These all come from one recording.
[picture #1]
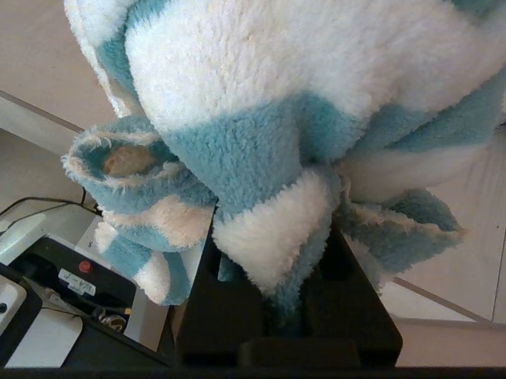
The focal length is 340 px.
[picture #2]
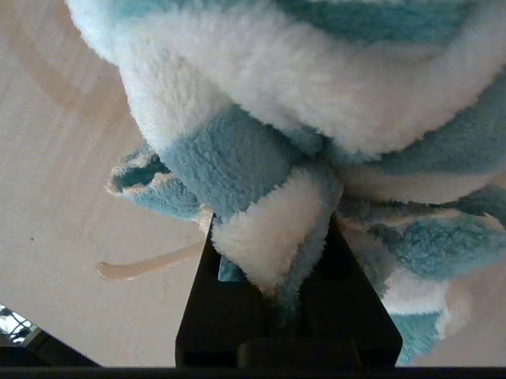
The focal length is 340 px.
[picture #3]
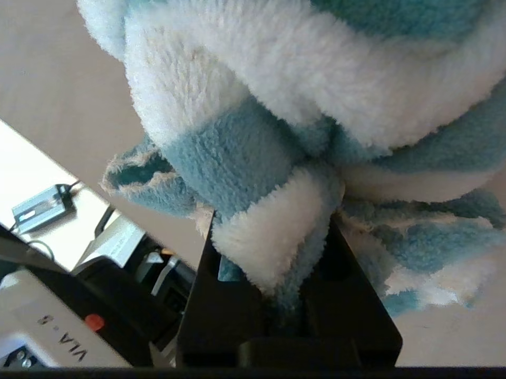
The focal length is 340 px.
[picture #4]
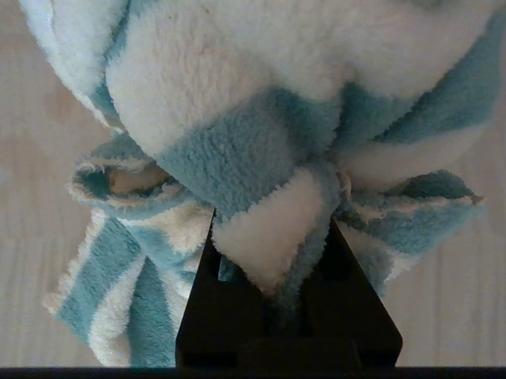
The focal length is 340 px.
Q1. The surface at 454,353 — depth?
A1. 7.5 inches.

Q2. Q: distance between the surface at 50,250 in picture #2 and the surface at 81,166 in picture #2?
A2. 2.2 inches.

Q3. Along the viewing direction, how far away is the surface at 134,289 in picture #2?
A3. 7.6 inches.

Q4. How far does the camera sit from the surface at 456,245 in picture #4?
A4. 7.5 inches.

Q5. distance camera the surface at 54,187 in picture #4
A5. 8.1 inches.

